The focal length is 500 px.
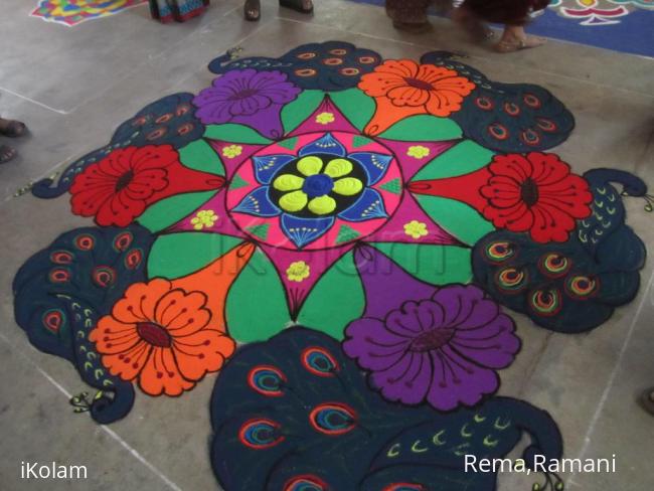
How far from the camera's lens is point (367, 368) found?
1441 millimetres

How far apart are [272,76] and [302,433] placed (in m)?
1.79

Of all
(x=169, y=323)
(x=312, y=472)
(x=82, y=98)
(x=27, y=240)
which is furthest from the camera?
(x=82, y=98)

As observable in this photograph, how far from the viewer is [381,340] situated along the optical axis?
149 centimetres

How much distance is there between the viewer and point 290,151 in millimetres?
2094

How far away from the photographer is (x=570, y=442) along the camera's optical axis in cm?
127

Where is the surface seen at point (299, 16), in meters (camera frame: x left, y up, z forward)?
(0.16, 1.36, 2.96)

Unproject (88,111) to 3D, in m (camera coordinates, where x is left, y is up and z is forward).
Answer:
(1.17, 0.66, 2.43)

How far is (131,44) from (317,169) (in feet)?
5.35

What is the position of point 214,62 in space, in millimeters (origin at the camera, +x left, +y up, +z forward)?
(596, 970, 2648)

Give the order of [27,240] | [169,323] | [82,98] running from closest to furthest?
[169,323], [27,240], [82,98]

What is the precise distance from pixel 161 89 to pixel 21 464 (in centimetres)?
182

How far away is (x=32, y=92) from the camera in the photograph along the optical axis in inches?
102

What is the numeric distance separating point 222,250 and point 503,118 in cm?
132

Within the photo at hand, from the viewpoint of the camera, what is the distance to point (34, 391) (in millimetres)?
1462

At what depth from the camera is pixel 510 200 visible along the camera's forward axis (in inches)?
71.7

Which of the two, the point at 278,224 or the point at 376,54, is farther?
the point at 376,54

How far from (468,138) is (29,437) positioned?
185 centimetres

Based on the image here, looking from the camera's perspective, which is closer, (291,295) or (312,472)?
(312,472)

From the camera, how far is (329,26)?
2840mm

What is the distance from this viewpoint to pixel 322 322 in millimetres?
1554

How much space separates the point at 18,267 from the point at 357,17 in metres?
2.19

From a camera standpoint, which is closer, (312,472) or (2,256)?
(312,472)
